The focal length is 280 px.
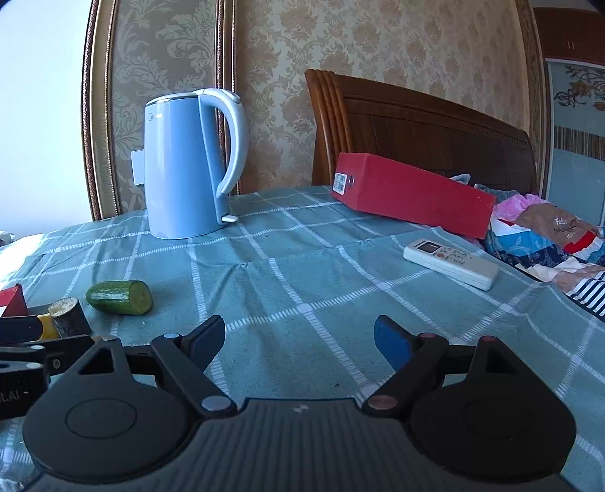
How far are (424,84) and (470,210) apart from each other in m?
0.819

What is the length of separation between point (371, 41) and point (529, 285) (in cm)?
97.4

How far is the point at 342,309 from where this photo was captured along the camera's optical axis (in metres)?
0.253

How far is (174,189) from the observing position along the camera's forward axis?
15.81 inches

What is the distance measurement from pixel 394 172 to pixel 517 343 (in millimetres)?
327

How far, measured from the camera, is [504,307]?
23.2 cm

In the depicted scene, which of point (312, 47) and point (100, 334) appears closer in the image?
point (100, 334)

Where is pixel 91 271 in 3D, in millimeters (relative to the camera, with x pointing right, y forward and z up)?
(-293, 318, -27)

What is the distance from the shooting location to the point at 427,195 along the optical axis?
448 millimetres

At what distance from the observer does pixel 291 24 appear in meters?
0.677

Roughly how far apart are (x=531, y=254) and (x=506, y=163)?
108.2 centimetres

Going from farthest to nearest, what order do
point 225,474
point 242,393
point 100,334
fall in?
point 100,334, point 242,393, point 225,474

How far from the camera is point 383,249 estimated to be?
0.370 m

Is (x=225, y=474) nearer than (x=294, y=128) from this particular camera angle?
Yes

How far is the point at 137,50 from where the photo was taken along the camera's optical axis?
0.495 meters

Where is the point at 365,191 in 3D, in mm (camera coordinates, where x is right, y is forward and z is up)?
(103, 440, 97)

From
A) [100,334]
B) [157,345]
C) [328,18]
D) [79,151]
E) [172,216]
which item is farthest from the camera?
[328,18]

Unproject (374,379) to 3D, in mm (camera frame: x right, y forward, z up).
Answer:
(51, 176, -87)

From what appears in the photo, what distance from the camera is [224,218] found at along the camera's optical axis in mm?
451

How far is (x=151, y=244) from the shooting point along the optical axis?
1.328 ft

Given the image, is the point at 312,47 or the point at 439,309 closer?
the point at 439,309

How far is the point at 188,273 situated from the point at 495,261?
40.6cm

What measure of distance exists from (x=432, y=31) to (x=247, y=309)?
1385mm
